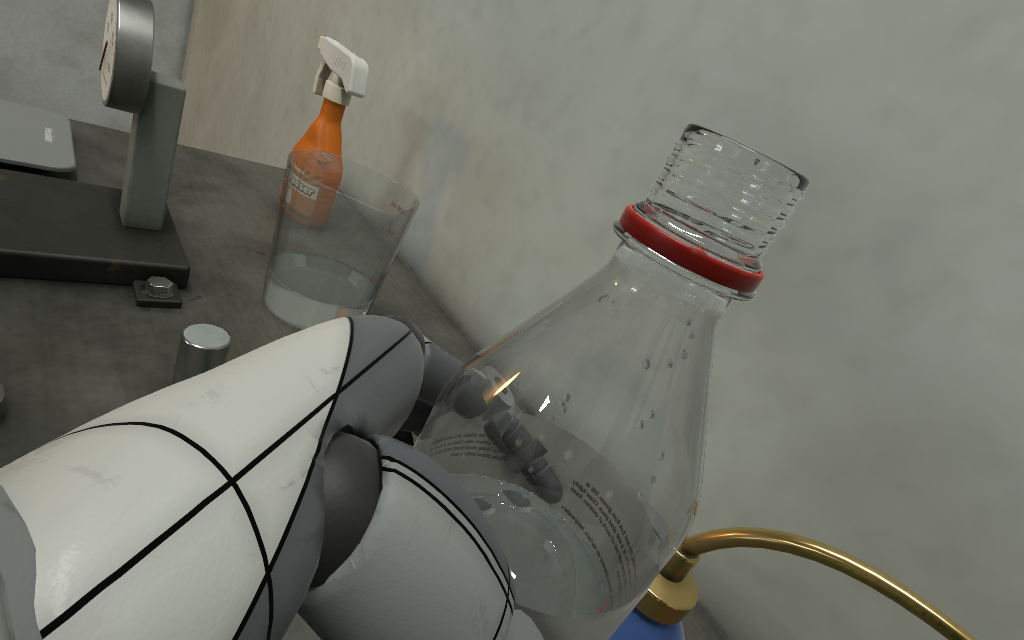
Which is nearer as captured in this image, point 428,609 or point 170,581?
point 170,581

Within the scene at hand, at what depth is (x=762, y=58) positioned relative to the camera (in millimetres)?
399

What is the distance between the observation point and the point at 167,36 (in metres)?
1.73

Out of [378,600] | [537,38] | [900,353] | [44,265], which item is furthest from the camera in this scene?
[537,38]

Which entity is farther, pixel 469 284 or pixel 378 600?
pixel 469 284

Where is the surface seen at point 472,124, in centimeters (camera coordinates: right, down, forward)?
(-4.9, -24.2, 64.9)

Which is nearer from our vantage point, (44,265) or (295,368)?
(295,368)

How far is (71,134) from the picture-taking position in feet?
1.95

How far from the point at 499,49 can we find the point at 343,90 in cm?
19.7

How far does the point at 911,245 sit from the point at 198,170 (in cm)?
78.5

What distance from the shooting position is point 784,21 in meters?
0.39

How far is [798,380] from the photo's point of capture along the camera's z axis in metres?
0.37

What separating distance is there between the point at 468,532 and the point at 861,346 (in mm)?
352

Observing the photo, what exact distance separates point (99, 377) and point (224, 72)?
1396 millimetres

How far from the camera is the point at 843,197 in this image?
35.7cm

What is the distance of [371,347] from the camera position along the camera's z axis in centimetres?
11.0

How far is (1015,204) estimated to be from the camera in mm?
296

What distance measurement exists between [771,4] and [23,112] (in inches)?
30.28

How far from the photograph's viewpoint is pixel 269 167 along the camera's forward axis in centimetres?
83.0

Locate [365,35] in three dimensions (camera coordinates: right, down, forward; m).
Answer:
(-0.240, -0.466, 0.859)

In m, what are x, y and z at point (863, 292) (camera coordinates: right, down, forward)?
(0.232, -0.018, 0.346)

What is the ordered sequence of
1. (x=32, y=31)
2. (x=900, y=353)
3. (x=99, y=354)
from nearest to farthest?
(x=900, y=353), (x=99, y=354), (x=32, y=31)

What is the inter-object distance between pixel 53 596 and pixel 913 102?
440 mm
